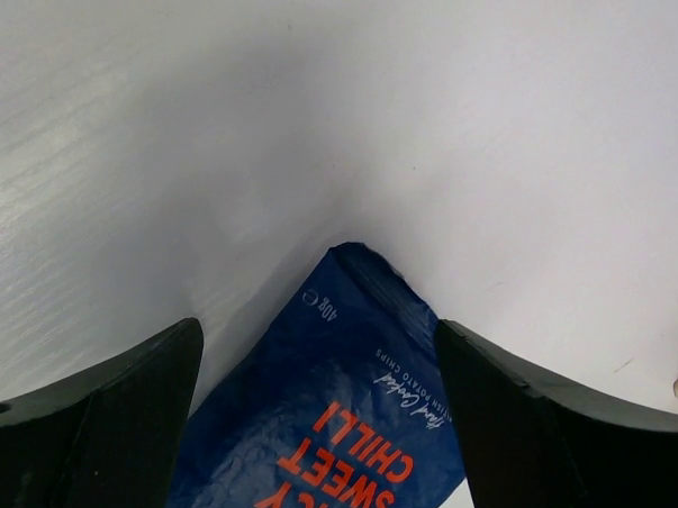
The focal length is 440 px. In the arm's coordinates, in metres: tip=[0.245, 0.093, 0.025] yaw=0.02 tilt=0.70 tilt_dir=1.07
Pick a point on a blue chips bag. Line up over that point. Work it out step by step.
Blue chips bag: at (322, 441)
Spot straight below the gripper: (316, 327)
Gap right in the picture ≈ 0.000 m
Gap up in the picture ≈ -0.042 m
Picture right, in the arm's axes = (cos(yaw), sin(yaw)) = (cos(0.02), sin(0.02)) = (1.000, 0.020)
Picture up, in the arm's axes = (-sin(yaw), cos(yaw)) = (-0.020, 1.000)
Move = gap right × picture right + gap up × picture up = 0.000 × (1.000, 0.020) + (-0.042) × (-0.020, 1.000) = (0.001, -0.042) m
Goal = tip + move = (0.245, 0.093) + (0.001, -0.042) = (0.246, 0.051) m
Distance to move = √(0.001² + (-0.042)²) = 0.042 m
Lined up already (within 0.02 m)? 0.042 ≥ 0.02, so no
